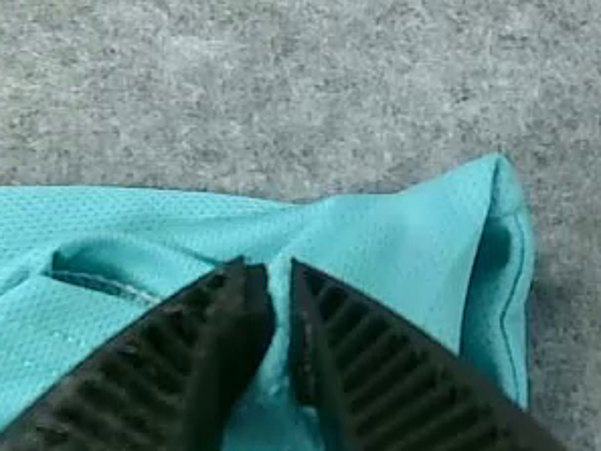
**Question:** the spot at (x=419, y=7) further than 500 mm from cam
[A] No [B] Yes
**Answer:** A

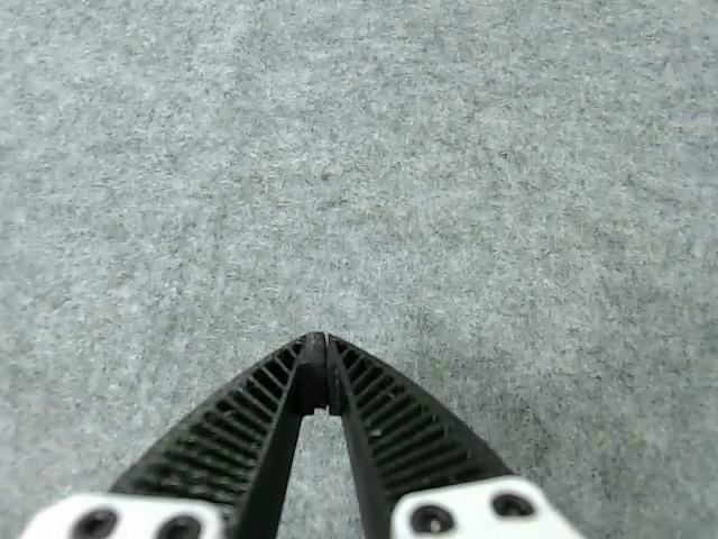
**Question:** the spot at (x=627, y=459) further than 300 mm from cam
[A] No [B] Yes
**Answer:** A

